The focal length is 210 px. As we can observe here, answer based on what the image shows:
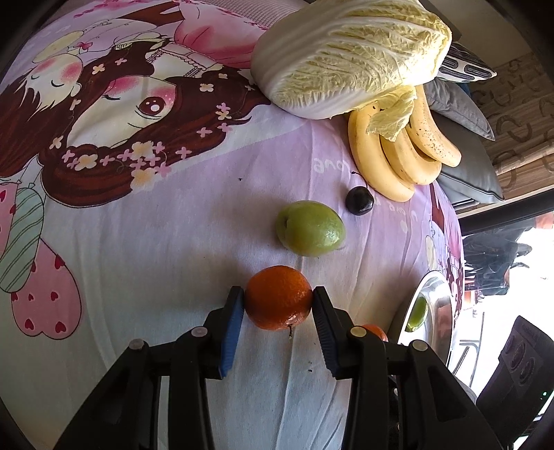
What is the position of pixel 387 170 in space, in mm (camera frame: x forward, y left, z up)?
(210, -127, 78)

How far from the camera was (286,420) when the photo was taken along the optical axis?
0.401ft

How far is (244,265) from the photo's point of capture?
0.135 meters

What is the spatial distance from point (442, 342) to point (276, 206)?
374 millimetres

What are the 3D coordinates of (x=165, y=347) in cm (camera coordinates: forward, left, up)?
(7.2, 4.6, -4.6)

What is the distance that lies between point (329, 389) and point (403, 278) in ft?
0.525

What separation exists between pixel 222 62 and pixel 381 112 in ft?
0.533

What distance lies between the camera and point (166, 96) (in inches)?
4.85

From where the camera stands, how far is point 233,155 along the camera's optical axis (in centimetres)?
14.5

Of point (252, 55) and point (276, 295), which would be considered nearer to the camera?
point (276, 295)

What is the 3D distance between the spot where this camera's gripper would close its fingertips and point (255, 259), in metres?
0.026

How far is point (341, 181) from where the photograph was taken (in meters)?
0.196

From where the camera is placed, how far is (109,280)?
0.302 ft

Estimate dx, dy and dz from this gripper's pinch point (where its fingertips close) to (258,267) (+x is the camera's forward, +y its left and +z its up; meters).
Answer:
(0.009, 0.011, 0.015)

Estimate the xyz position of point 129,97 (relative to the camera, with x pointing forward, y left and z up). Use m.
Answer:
(0.108, 0.114, 0.109)

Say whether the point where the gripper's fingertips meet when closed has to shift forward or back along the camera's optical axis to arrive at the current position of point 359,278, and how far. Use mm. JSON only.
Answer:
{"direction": "forward", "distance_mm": 56}

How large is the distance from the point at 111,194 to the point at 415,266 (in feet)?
1.083

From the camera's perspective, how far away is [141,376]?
1.96 inches

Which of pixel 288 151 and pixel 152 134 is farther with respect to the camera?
pixel 288 151

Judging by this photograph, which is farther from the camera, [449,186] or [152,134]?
[449,186]

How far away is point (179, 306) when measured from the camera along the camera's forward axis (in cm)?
11.0

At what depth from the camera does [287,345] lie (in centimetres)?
13.9

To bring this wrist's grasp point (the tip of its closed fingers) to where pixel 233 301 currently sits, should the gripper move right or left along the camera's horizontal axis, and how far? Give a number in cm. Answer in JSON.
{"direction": "left", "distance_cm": 2.2}

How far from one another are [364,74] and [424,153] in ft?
0.566

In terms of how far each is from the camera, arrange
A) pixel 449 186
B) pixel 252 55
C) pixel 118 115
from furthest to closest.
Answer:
pixel 449 186, pixel 252 55, pixel 118 115

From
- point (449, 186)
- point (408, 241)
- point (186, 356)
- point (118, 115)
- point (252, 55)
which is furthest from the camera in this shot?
point (449, 186)

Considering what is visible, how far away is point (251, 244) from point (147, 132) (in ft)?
0.364
